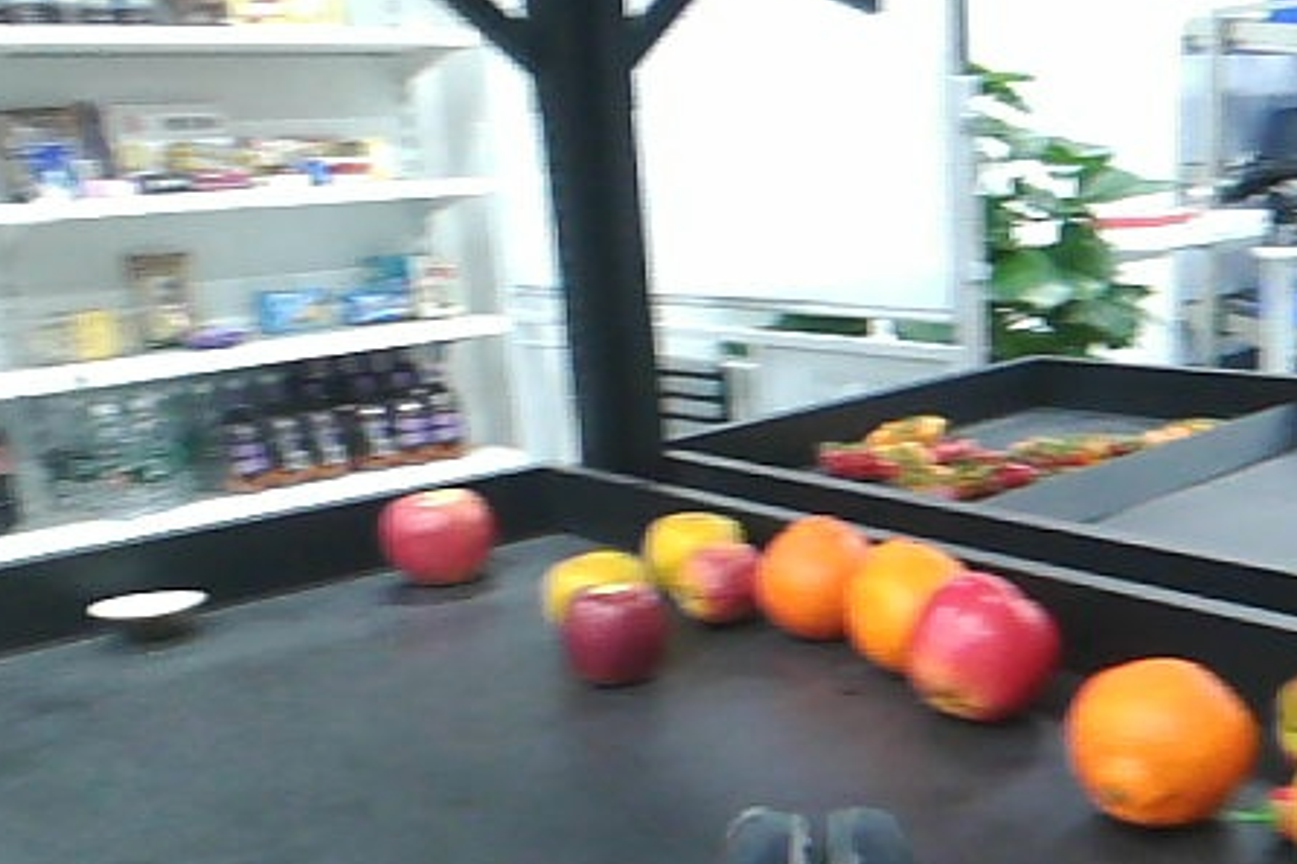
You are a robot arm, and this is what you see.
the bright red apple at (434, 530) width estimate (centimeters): 10.2
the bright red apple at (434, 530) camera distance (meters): 1.290
